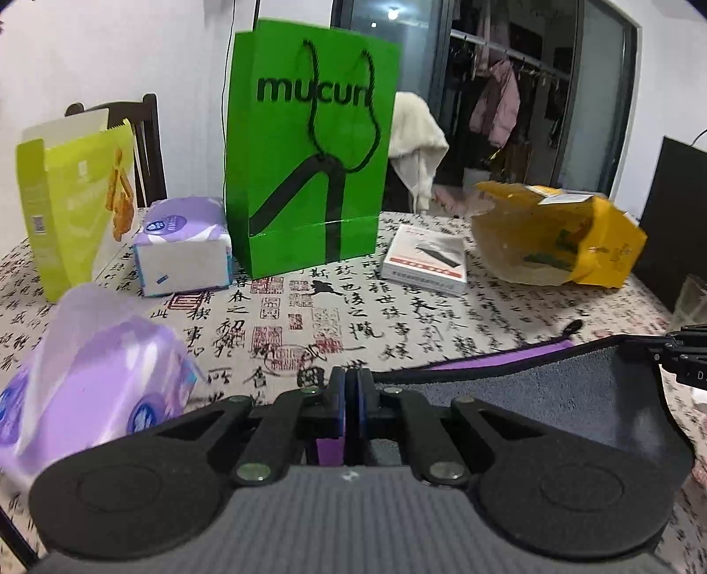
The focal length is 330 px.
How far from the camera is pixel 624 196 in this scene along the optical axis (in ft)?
6.051

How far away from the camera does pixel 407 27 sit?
141.8 centimetres

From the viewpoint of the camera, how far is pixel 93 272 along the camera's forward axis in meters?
0.299

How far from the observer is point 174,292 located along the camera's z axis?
302mm

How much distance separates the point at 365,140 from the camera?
332mm

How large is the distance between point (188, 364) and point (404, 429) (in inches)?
6.72

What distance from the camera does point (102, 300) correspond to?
0.402 feet

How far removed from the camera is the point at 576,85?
1.539 metres

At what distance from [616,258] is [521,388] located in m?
0.322

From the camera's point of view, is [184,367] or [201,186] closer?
[184,367]

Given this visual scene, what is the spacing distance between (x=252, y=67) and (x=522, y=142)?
3.592 m

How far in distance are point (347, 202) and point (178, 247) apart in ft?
0.625

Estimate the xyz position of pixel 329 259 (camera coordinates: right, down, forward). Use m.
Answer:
(-0.027, -0.041, 0.393)

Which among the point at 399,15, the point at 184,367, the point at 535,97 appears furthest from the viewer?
the point at 535,97

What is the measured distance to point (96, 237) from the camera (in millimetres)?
299

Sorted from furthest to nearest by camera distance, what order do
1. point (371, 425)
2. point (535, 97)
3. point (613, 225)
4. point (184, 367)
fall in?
point (535, 97) > point (613, 225) > point (184, 367) > point (371, 425)

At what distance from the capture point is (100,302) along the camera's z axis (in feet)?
0.401

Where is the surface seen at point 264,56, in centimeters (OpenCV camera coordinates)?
(-7.8, -21.2, 23.1)

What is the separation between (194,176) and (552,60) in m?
3.557

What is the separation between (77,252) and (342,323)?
29.6 centimetres

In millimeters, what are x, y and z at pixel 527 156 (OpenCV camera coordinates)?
(1885, -1477, 2950)

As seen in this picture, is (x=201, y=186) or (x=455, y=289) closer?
(x=455, y=289)

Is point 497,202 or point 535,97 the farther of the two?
point 535,97
